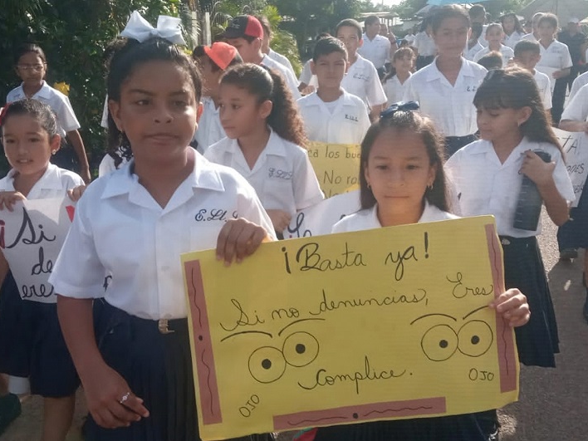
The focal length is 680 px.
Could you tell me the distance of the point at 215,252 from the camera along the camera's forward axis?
166cm

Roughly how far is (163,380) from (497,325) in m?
0.89

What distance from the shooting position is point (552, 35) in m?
9.35

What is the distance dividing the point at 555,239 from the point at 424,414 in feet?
15.7

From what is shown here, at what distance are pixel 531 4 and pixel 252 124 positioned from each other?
5776 centimetres

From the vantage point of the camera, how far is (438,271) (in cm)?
178

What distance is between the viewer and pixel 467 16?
4.75 m

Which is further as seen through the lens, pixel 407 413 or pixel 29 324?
pixel 29 324

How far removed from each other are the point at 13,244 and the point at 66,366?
0.53 m

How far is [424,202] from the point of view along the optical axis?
212cm

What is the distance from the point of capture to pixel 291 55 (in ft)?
52.2

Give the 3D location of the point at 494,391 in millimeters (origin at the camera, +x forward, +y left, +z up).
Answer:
(1786, -530, -452)

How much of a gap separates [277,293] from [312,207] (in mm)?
1435

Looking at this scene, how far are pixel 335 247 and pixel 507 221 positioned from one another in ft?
4.71

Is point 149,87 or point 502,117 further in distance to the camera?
point 502,117

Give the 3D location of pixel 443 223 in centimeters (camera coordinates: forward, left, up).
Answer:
(176, -39, -1)

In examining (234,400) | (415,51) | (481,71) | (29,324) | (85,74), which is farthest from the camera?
(415,51)

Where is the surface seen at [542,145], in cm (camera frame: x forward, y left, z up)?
(296, -109, 33)

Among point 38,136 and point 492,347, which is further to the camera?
point 38,136

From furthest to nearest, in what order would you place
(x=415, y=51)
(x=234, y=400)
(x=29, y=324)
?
(x=415, y=51) > (x=29, y=324) > (x=234, y=400)

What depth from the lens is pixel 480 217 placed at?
1.77m

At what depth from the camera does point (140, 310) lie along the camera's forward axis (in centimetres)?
174

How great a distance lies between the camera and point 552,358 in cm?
290
